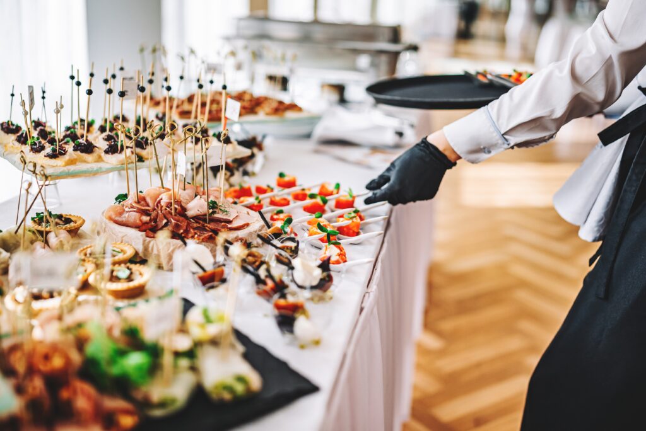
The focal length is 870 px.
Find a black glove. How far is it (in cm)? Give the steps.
Position in the image: (411, 176)
Endpoints: (366, 203), (445, 155)
Size in the image = sqrt((445 - 366)^2 + (203 - 155)^2) = 92 px
True size ≈ 17.0 cm
Distance = focal length * true size / size in the image = 870 * 17.0 / 92 = 160.8 cm
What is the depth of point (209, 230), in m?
1.45
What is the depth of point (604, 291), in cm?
150.7
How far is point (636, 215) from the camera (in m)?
1.50
